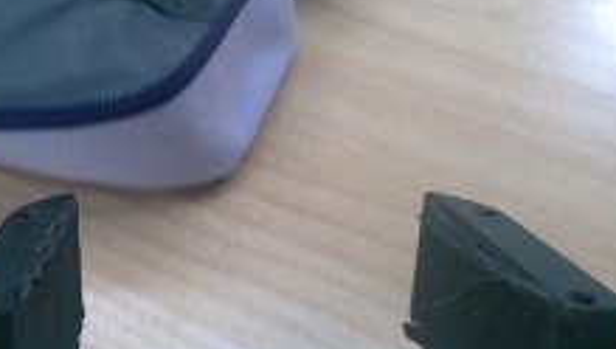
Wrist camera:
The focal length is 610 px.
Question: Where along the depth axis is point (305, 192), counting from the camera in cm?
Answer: Approx. 18.8cm

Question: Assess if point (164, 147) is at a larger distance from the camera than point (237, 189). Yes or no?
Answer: No

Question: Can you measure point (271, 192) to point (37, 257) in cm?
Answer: Approx. 11.5cm

